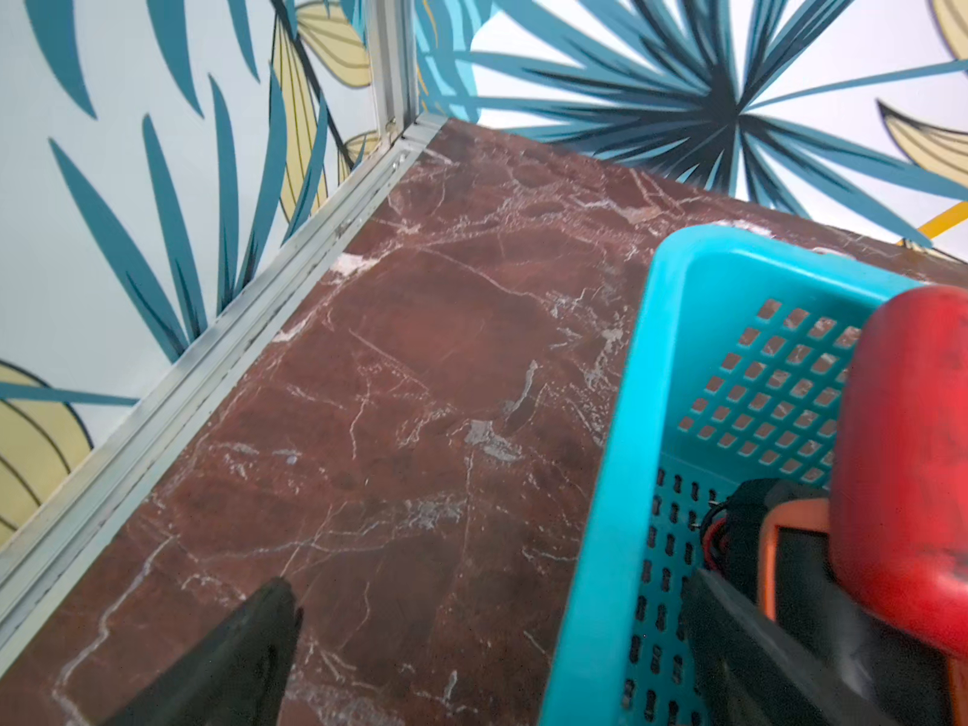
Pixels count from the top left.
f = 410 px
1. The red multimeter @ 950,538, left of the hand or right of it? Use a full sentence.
To bring the tool in line with the red multimeter @ 950,538, nudge it right.
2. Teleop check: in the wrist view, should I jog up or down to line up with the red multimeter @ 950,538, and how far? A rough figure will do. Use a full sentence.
To bring the jaws onto the red multimeter @ 950,538 vertically in the wrist view, the gripper should travel 20 mm up.
